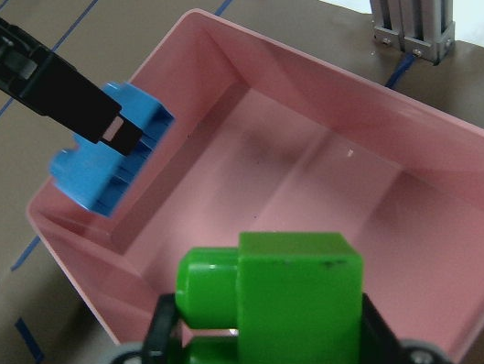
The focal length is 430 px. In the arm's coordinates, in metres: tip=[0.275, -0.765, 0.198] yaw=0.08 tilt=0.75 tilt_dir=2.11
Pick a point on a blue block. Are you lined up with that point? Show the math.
Blue block: pixel (92, 172)
Spot straight below the gripper: (262, 314)
Gap right in the image ≈ -0.140 m
Gap up in the image ≈ 0.120 m
Image right, in the arm's axes = (cos(yaw), sin(yaw)) = (cos(0.08), sin(0.08)) = (0.997, 0.080)
Image up, in the arm's axes = (-sin(yaw), cos(yaw)) = (-0.080, 0.997)
Move = gap right * image right + gap up * image up = -0.140 * (0.997, 0.080) + 0.120 * (-0.080, 0.997) = (-0.149, 0.108) m
New position = tip + move = (0.275, -0.765) + (-0.149, 0.108) = (0.126, -0.657) m
Length of the move = sqrt((-0.149)^2 + 0.108^2) = 0.184 m
Lined up (within 0.02 m)? 0.184 >= 0.02, so no
